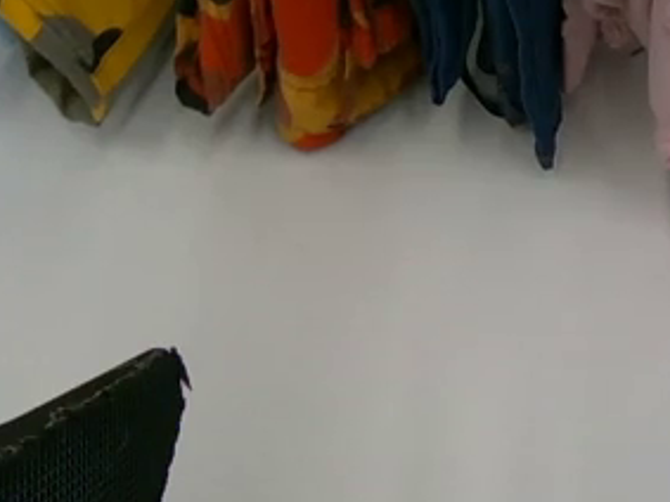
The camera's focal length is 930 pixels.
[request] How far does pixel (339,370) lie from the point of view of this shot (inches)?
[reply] 18.8 in
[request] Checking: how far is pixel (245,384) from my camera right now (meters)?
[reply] 0.479 m
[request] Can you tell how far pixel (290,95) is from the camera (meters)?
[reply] 0.503 m
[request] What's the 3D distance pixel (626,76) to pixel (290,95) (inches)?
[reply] 8.6 in
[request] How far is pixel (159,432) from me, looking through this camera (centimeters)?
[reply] 14.5 cm
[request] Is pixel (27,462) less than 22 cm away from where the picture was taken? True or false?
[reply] true
